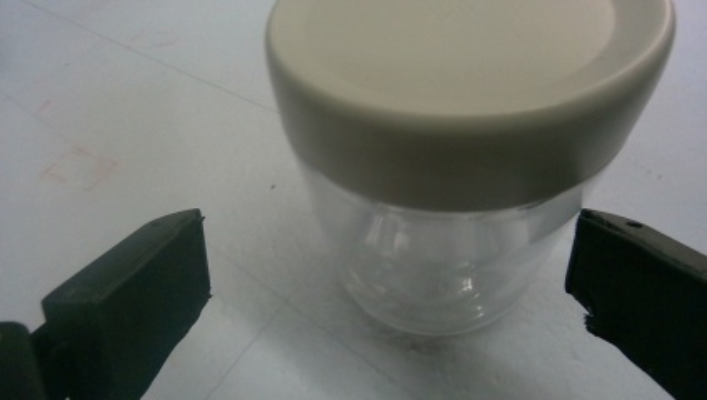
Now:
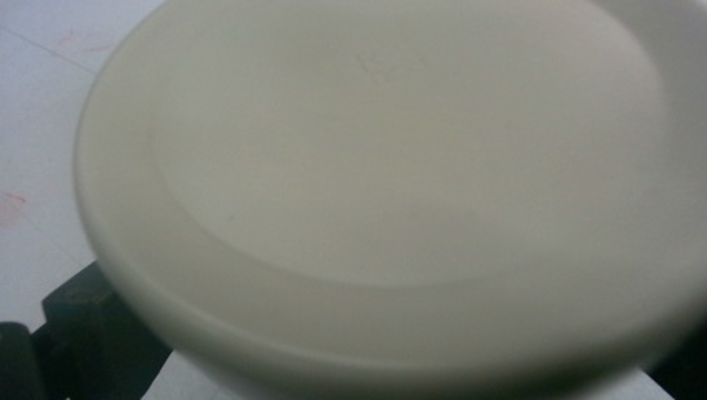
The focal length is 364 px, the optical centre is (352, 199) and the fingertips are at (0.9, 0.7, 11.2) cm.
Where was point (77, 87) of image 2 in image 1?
[150, 75]
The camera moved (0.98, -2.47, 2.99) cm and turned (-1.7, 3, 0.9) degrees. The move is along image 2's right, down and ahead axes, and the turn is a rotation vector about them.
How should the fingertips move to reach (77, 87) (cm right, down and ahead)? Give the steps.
Match in image 1: (150, 75)
Lens distortion: small
With the camera's turn undone = (150, 75) rotated by (1.7, -3, -0.9) degrees = (120, 62)
Shift in x = 120 - 77 = 43 px
Pixels from centre = 120 - 352 = -232 px
Depth = (focal length * move right - pixels from centre * move ahead) / shift = (364 * 0.98 - (-232) * 2.99) / 43 = (356.72 - (-693.68)) / 43 = 1050.4 / 43 = 24.4 cm
Right of the camera ~ -18.7 cm
Down from the camera ~ -7.6 cm
Offset = (right, down, depth) - fingertips = (-18.7, -7.6, 24.4) - (0.9, 0.7, 11.2) = (-19.6, -8.3, 13.2) cm
Between the fingers? no
